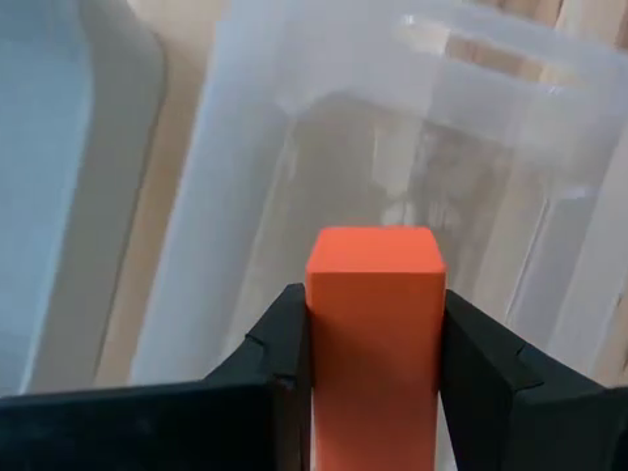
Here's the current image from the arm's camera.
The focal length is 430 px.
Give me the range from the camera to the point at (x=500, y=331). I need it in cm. 7.8 cm.
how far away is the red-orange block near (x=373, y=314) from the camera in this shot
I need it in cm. 8.6 cm.
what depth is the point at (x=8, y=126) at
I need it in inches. 7.6 in.
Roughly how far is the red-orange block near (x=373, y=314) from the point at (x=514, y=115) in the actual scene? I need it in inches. 5.6 in.
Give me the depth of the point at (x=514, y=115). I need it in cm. 18.1 cm.
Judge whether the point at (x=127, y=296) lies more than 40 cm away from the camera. No.
